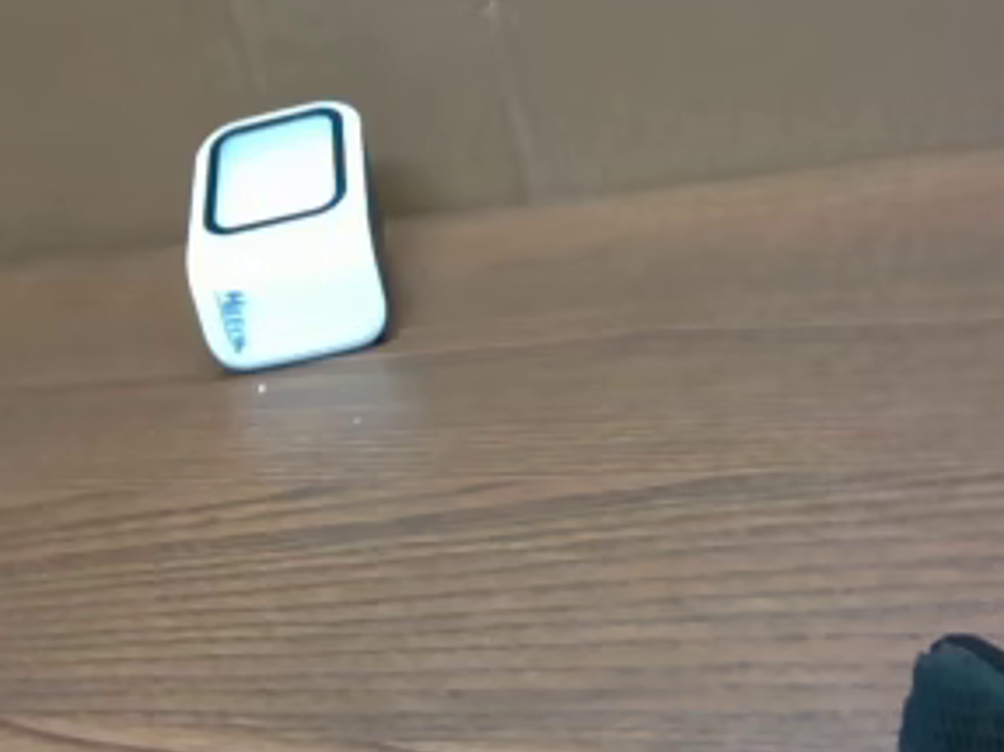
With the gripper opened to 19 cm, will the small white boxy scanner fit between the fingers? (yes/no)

yes

